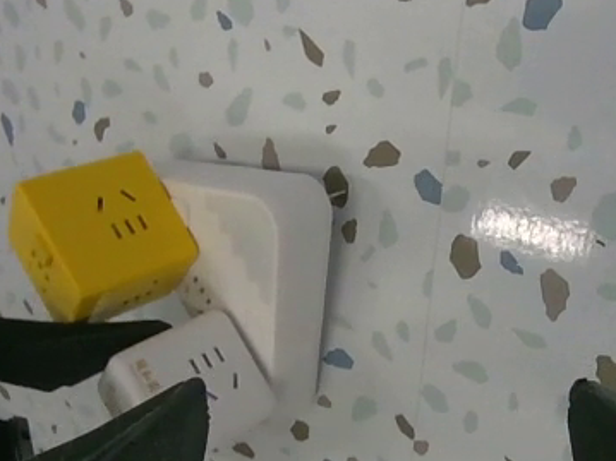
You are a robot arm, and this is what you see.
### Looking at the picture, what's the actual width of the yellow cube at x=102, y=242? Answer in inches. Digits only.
2.9

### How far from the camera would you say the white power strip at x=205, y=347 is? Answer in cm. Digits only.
30.7

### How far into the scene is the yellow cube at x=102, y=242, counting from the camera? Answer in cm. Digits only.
29.3

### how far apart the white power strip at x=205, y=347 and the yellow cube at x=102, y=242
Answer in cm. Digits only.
6.4

